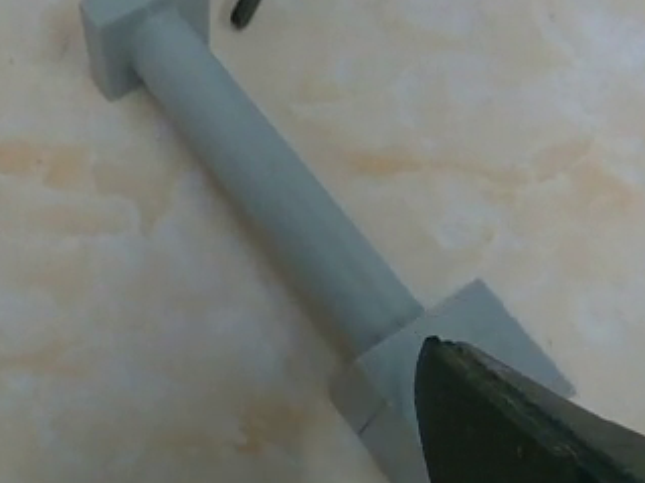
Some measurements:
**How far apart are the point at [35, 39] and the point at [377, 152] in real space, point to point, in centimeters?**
9.7

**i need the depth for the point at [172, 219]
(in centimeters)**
21.3

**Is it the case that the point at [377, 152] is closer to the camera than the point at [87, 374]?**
nope

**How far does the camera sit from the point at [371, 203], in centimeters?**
22.2

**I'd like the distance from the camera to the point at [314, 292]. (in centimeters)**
19.3

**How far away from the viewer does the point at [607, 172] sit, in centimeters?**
23.4

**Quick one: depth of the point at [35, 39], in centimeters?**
23.1

